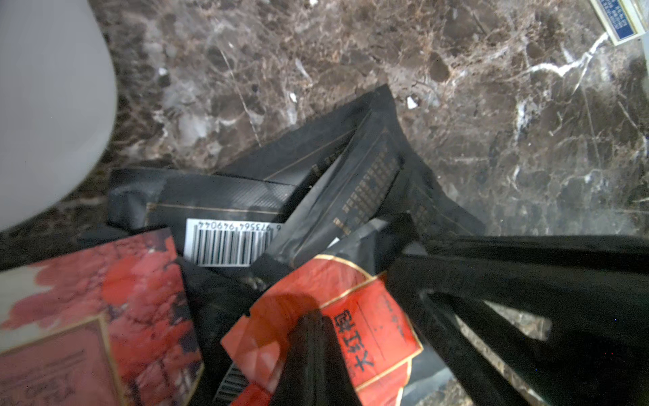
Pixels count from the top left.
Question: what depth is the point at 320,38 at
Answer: About 10.7 cm.

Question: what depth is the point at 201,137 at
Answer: About 8.8 cm.

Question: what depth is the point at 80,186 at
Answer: About 7.5 cm.

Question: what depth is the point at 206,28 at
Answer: About 8.9 cm.

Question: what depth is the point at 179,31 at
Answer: About 8.6 cm.

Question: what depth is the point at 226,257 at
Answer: About 8.6 cm.

